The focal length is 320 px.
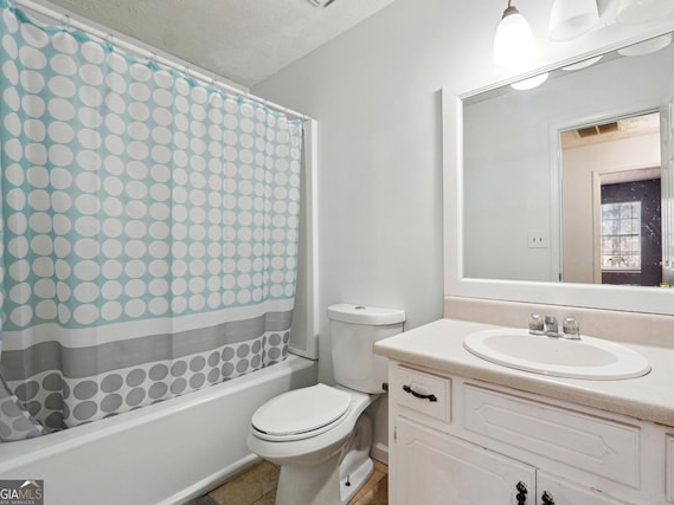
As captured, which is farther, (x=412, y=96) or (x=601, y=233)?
(x=412, y=96)

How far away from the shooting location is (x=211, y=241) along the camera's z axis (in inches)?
63.2

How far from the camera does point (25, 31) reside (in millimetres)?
1162

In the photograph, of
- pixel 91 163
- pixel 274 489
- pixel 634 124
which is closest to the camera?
pixel 634 124

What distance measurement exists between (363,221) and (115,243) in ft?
3.72

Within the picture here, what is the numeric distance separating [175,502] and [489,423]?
1.33m

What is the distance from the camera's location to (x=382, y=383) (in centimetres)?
152

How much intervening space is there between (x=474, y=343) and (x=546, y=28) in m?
1.18

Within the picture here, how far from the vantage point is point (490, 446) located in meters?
0.85

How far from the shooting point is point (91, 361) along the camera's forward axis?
1276mm

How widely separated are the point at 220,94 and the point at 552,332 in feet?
5.86

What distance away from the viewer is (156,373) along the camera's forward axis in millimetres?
1449

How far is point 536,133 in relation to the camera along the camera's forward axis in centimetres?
126

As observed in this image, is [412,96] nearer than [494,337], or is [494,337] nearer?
[494,337]

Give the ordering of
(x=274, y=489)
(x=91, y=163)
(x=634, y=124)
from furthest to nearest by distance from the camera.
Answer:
(x=274, y=489)
(x=91, y=163)
(x=634, y=124)

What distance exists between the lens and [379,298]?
1683mm

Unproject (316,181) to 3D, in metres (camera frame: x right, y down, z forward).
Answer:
(-0.12, -0.45, 2.02)

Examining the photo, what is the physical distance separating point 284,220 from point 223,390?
97 centimetres

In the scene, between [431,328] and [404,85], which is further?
[404,85]

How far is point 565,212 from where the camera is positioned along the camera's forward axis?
1190mm

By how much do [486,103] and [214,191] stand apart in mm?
1311

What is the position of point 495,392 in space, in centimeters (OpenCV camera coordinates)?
(42, 37, 84)

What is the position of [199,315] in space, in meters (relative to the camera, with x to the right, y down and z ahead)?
(-0.66, 0.30, 1.57)
